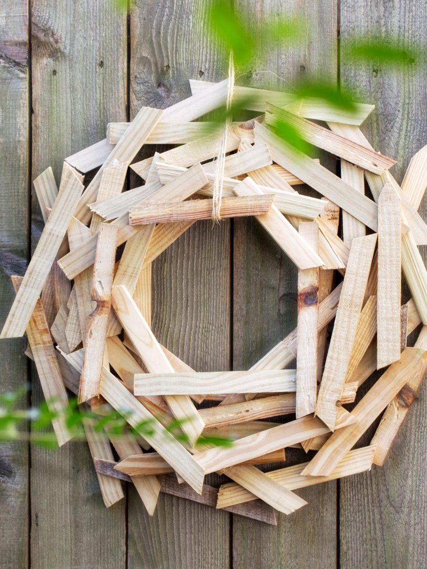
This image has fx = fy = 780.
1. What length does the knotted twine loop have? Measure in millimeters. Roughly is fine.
195 mm
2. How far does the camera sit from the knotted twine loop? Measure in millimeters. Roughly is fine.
906 mm
